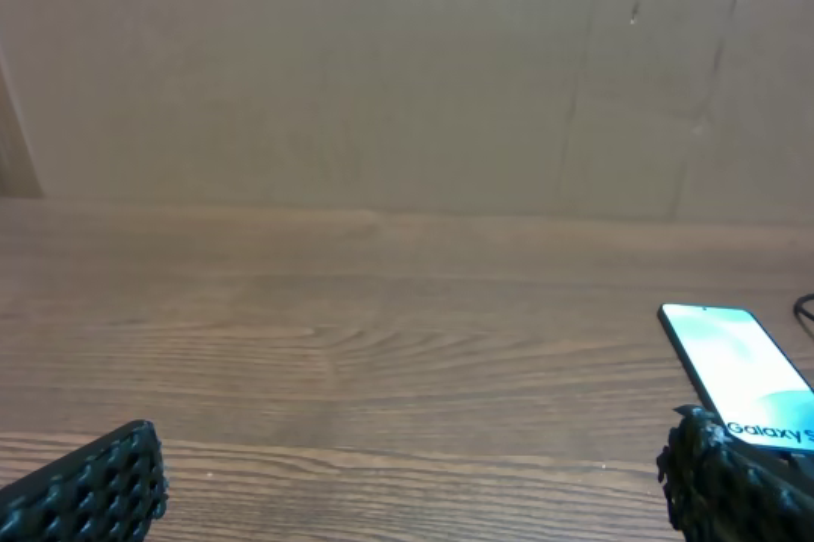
Looking down the gripper's axis, how far ahead of the tips is the phone?
Answer:
Approximately 8.0 inches
how much to nudge the hand left or right for the phone
Answer:
Right 9.7 inches
